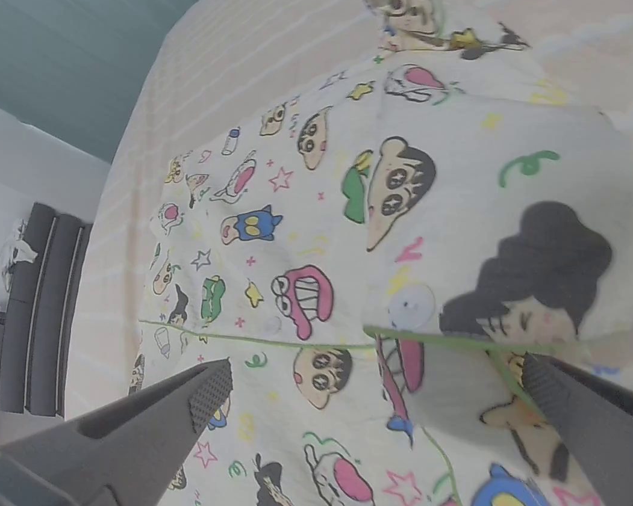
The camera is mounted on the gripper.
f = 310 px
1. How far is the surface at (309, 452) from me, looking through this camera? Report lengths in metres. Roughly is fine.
0.19
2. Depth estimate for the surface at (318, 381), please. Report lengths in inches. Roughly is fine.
7
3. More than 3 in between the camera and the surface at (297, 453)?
yes
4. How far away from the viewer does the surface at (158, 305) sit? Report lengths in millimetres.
348
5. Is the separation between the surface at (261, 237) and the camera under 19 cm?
no
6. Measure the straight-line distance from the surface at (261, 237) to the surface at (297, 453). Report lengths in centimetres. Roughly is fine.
16
